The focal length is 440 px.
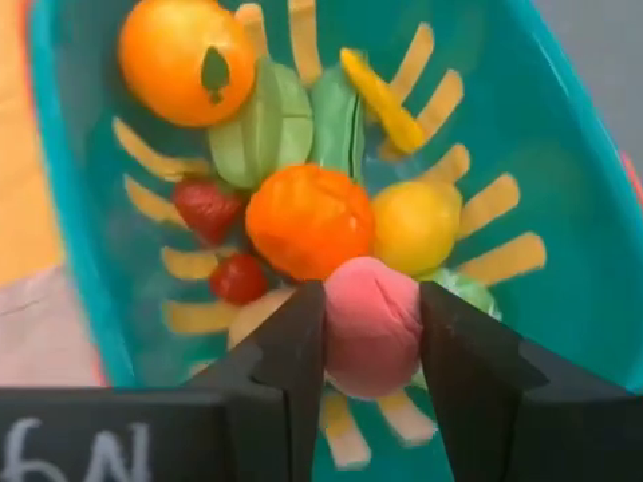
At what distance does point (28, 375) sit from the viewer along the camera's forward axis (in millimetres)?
200

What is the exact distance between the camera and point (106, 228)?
0.440ft

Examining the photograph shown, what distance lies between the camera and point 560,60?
0.503ft

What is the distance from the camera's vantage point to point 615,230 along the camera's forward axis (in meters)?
0.147

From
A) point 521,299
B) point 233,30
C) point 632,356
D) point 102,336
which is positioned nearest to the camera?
point 102,336

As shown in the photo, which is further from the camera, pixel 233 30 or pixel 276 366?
pixel 233 30

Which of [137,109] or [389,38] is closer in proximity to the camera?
[137,109]

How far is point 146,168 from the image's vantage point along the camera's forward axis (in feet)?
0.612

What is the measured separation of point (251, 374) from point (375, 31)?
19.8 cm

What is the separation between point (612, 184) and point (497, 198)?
61 mm

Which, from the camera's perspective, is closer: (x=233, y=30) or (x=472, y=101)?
(x=233, y=30)

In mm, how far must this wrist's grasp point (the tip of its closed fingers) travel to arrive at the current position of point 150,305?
74

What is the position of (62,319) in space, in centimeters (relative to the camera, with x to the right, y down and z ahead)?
(-12.3, 3.7, 20.6)

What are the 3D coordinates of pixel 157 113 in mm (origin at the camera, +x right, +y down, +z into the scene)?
(-68, -53, 179)

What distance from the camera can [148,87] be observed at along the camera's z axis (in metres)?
0.169

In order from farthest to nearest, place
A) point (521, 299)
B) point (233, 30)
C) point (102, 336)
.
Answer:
point (521, 299)
point (233, 30)
point (102, 336)

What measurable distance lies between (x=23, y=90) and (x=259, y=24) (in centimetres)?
13.5

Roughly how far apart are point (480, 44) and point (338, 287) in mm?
137

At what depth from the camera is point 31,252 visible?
0.699 ft

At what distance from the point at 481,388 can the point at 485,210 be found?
158mm

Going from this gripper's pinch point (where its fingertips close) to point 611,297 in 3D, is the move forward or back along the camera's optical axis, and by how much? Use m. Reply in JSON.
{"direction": "forward", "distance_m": 0.038}

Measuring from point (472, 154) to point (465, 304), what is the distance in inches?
5.46

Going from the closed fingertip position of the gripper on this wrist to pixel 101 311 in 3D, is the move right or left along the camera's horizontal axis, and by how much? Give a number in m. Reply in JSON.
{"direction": "left", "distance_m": 0.070}

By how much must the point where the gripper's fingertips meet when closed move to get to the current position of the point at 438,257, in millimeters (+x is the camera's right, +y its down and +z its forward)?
(42, -10, 89)

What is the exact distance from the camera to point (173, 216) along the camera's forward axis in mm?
196

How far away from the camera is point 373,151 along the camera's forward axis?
0.237 metres

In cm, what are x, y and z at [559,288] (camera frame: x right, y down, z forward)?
(9.6, 1.9, 17.4)
